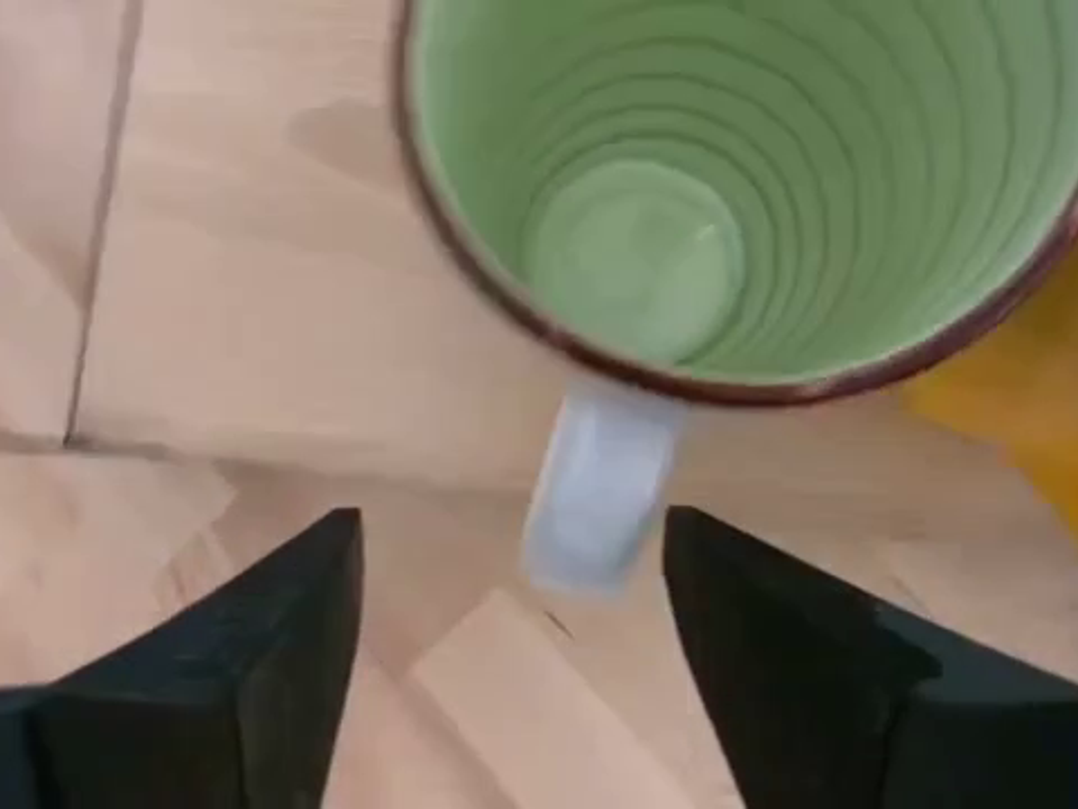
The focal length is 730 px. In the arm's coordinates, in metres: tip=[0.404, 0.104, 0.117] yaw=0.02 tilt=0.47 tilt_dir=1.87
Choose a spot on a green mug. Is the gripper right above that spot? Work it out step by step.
Green mug: at (762, 192)
Where the gripper would land: (523, 534)
Offset right in the image ~ 0.052 m
Offset up in the image ~ 0.073 m
Image right, in the arm's axes = (cos(yaw), sin(yaw)) = (cos(0.02), sin(0.02)) = (1.000, 0.020)
Image up, in the arm's axes = (-sin(yaw), cos(yaw)) = (-0.020, 1.000)
Move = offset right * image right + offset up * image up = 0.052 * (1.000, 0.020) + 0.073 * (-0.020, 1.000) = (0.051, 0.074) m
Goal = tip + move = (0.404, 0.104) + (0.051, 0.074) = (0.455, 0.178) m
Distance to move = sqrt(0.051**2 + 0.074**2) = 0.090 m
Lined up (within 0.02 m)? 0.090 >= 0.02, so no
